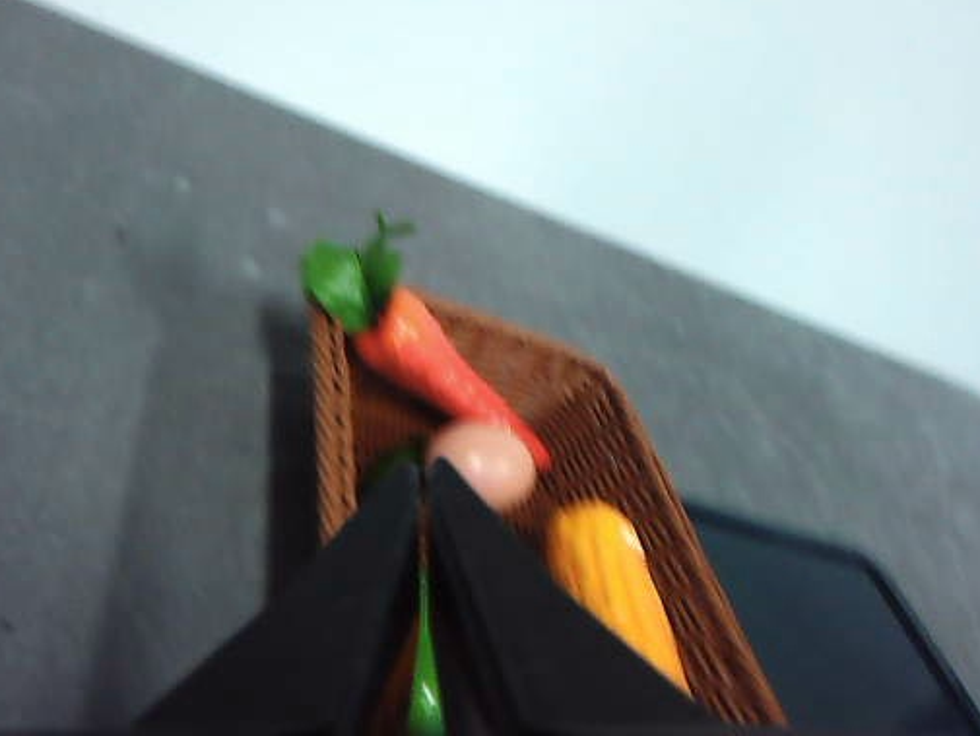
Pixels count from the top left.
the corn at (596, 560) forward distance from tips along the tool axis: 8.4 inches
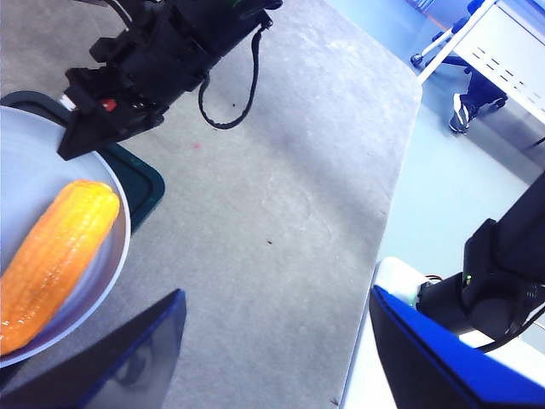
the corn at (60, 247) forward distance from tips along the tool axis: 5.7 inches
